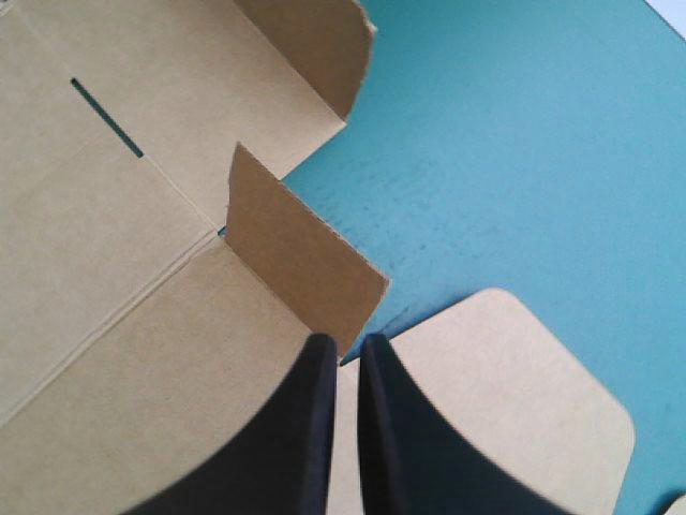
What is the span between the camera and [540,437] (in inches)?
11.88

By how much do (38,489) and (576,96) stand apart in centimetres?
38.3

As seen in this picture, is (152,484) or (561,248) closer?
(152,484)

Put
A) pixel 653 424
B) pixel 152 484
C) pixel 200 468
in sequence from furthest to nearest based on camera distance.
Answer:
pixel 653 424, pixel 152 484, pixel 200 468

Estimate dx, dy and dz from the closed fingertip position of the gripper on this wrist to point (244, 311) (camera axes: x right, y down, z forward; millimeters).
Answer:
(-54, 11, 166)

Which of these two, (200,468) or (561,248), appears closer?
(200,468)

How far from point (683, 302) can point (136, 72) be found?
1.176 ft

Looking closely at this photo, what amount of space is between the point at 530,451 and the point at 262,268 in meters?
0.181

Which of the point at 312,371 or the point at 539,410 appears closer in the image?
the point at 312,371

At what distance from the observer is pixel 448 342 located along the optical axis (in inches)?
11.99

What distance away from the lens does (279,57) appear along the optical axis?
32.4 centimetres

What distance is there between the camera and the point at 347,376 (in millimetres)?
290

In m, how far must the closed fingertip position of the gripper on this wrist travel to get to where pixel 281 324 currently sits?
0.173

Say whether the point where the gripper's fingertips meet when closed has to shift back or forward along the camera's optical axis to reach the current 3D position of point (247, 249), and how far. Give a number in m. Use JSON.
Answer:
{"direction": "forward", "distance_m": 0.154}

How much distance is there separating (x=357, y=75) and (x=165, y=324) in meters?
0.169

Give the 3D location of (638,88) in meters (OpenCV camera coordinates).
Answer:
(0.202, -0.098, 0.364)

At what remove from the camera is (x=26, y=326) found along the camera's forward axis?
0.269 metres

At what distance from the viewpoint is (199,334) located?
0.928 feet

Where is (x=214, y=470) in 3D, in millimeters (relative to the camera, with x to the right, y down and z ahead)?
(-16, 31, 68)

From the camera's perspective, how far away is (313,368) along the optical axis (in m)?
0.100

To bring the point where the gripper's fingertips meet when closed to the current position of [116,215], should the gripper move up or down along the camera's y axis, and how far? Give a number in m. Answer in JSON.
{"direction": "up", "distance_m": 0.042}

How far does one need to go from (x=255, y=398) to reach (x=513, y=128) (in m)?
0.228

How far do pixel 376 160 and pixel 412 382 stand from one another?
23.7 centimetres

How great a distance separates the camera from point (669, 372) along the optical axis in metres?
0.322

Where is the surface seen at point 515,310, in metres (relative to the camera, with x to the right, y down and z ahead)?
(0.103, 0.046, 0.316)

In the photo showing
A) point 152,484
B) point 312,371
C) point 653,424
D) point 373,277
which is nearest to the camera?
point 312,371

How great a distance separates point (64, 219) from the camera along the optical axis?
282mm
